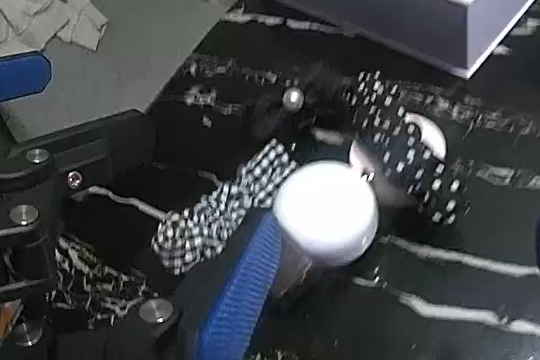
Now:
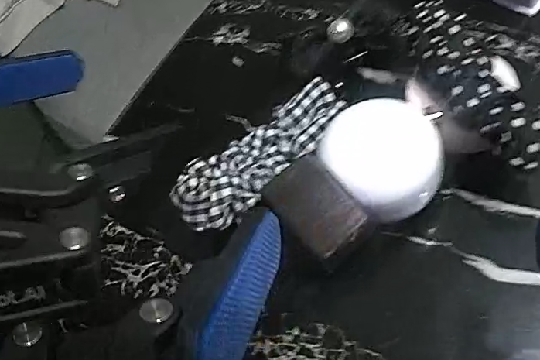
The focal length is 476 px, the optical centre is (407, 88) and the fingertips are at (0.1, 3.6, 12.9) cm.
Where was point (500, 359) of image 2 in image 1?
out of view
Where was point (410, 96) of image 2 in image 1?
[352, 158]
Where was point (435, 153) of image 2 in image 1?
[371, 208]
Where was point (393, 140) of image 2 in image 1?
[339, 193]
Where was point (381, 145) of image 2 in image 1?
[330, 197]
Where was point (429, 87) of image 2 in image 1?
[368, 151]
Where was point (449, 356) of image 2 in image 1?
out of view
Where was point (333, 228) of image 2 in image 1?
[287, 271]
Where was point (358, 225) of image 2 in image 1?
[306, 270]
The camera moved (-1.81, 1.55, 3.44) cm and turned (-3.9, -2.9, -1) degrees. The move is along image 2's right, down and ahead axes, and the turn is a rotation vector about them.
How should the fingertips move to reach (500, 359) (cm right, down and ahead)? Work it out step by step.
Match in image 1: out of view, so can't triangulate
Estimated depth ≈ 15.6 cm
Right of the camera ≈ 3.5 cm
Down from the camera ≈ 10.2 cm
Offset = (right, down, depth) - fingertips = (3.5, 10.2, 15.6) - (0.1, 3.6, 12.9) = (3.4, 6.6, 2.7) cm
Between the fingers? no
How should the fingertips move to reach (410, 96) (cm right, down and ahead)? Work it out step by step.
Match in image 1: (352, 158)
Lens distortion: small
Without the rotation = (352, 158) rotated by (3.9, 2.9, 1) degrees = (376, 124)
Disparity in x = 376 - 410 = -34 px
Pixels from centre = 376 - 407 = -31 px
Depth = (focal length · move right - pixels from centre · move ahead) / disparity = (476 · (-1.81) - (-31) · 3.44) / (-34) = (-861.56 - (-106.64)) / (-34) = -754.92 / (-34) = 22.2 cm
Right of the camera = (x - centre x) · depth / focal length = (410 - 407) · 22.2 / 476 = 0.1 cm
Down from the camera = (y - centre y) · depth / focal length = (96 - 88) · 22.2 / 476 = 0.4 cm
Offset = (right, down, depth) - fingertips = (0.1, 0.4, 22.2) - (0.1, 3.6, 12.9) = (0.0, -3.2, 9.3) cm
Between the fingers? no
